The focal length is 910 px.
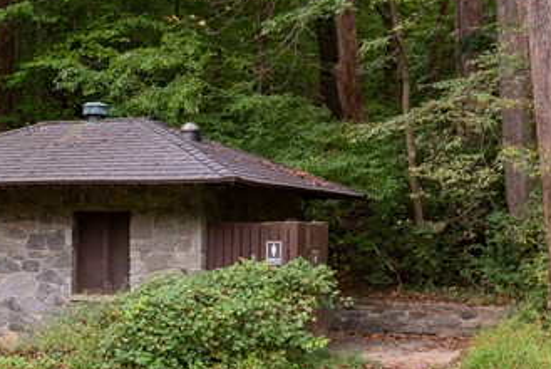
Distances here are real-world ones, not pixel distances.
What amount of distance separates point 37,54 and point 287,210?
885 cm

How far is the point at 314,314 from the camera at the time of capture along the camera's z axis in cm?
1404

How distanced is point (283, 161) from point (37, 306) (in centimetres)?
654

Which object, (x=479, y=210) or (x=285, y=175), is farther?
(x=479, y=210)

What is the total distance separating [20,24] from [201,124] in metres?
7.53

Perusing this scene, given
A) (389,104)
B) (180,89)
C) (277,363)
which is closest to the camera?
(277,363)

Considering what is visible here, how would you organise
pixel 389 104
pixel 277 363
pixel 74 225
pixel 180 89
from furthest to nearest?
pixel 389 104, pixel 180 89, pixel 74 225, pixel 277 363

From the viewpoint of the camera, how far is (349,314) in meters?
17.5

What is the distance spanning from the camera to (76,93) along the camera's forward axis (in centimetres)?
2399

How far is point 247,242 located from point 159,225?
1381 millimetres

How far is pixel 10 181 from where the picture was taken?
13.9 meters

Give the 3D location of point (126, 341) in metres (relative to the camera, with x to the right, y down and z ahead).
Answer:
(-1.93, 2.02, 11.67)

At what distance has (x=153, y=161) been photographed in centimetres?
1387

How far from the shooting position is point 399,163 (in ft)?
66.7

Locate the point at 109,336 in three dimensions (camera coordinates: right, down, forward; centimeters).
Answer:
(-217, 198, 1179)

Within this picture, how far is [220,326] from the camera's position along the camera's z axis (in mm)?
11794

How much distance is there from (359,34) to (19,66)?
10.0m

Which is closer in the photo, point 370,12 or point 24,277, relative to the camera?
point 24,277

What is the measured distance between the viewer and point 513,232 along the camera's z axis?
1659 centimetres

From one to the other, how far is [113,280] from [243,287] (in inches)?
115

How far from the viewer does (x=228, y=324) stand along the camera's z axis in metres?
11.8

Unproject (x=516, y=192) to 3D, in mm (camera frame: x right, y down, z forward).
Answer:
(4678, 153, 18261)

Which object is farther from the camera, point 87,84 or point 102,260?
point 87,84
